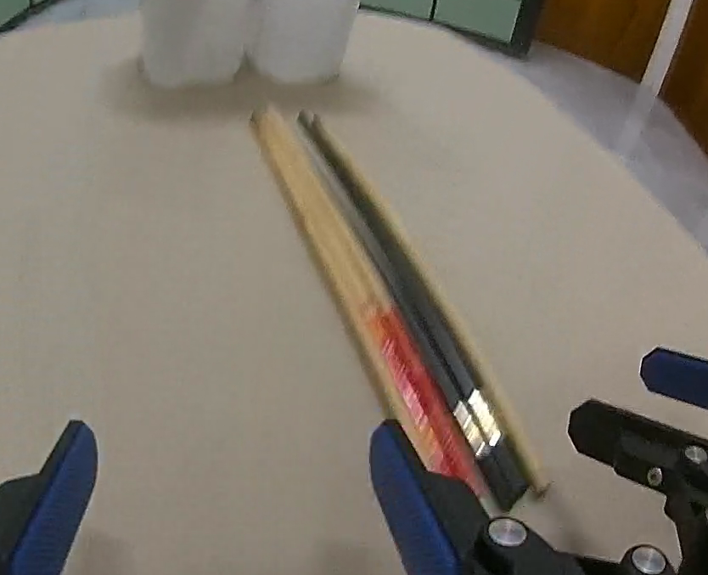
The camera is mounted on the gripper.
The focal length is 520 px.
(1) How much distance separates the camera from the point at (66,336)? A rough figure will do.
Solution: 164 millimetres
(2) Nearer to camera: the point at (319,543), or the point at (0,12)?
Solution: the point at (319,543)
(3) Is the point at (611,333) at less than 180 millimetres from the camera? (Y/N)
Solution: N
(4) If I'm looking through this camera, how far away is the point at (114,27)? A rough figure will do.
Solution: 360 millimetres
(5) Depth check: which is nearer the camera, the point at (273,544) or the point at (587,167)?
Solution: the point at (273,544)
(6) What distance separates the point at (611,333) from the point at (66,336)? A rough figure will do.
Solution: 237 millimetres
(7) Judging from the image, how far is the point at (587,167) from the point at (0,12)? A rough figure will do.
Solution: 2061 millimetres
